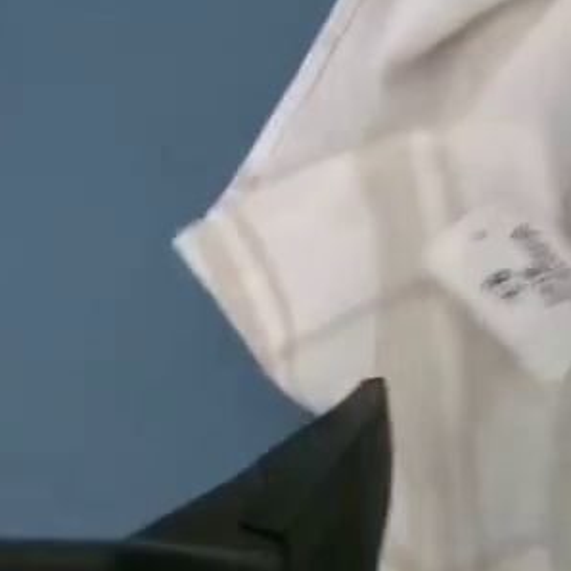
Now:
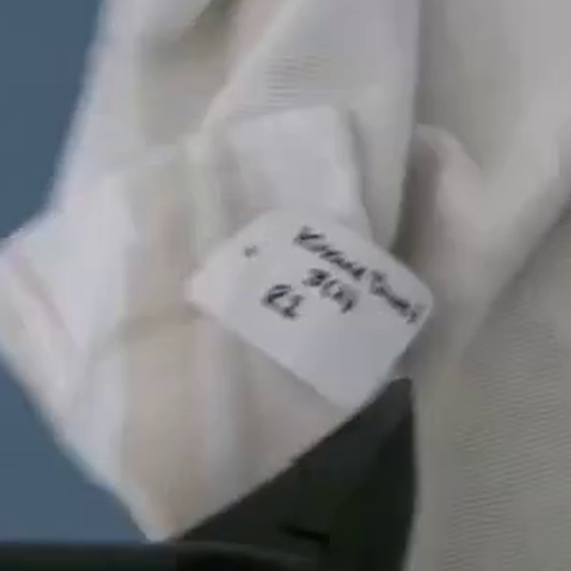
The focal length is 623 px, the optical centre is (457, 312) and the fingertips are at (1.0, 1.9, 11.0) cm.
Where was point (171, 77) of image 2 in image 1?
[396, 96]
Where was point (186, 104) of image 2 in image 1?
[403, 121]
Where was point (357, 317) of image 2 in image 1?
[557, 313]
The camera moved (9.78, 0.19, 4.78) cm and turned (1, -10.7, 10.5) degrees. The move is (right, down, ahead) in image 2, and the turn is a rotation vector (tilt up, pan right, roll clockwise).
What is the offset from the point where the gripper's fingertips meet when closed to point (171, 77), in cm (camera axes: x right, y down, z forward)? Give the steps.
Same point in image 1: (396, 96)
Lens distortion: small
Corrected for the turn = (396, 96) rotated by (-1, 10.7, -10.5) degrees = (475, 113)
Shift in x = 475 - 171 = 304 px
Pixels from centre = 475 - 457 = 18 px
Depth = (focal length * move right - pixels from centre * move ahead) / shift = (623 * 9.78 - 18 * 4.78) / 304 = (6092.94 - 86.04) / 304 = 6006.9 / 304 = 19.8 cm
Right of the camera = (x - centre x) * depth / focal length = (171 - 457) * 19.8 / 623 = -9.1 cm
Down from the camera = (y - centre y) * depth / focal length = (77 - 312) * 19.8 / 623 = -7.5 cm
From the fingertips = (right, down, depth) - fingertips = (-9.1, -7.5, 19.8) - (1.0, 1.9, 11.0) = (-10.1, -9.4, 8.8) cm
Between the fingers? no
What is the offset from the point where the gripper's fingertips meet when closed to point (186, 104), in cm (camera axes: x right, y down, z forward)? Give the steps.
Same point in image 1: (403, 121)
Lens distortion: small
Corrected for the turn = (403, 121) rotated by (-1, 10.7, -10.5) degrees = (486, 136)
Shift in x = 486 - 186 = 300 px
Pixels from centre = 486 - 457 = 29 px
Depth = (focal length * move right - pixels from centre * move ahead) / shift = (623 * 9.78 - 29 * 4.78) / 300 = (6092.94 - 138.62) / 300 = 5954.32 / 300 = 19.8 cm
Right of the camera = (x - centre x) * depth / focal length = (186 - 457) * 19.8 / 623 = -8.6 cm
Down from the camera = (y - centre y) * depth / focal length = (104 - 312) * 19.8 / 623 = -6.6 cm
From the fingertips = (right, down, depth) - fingertips = (-8.6, -6.6, 19.8) - (1.0, 1.9, 11.0) = (-9.6, -8.5, 8.8) cm
Between the fingers? no
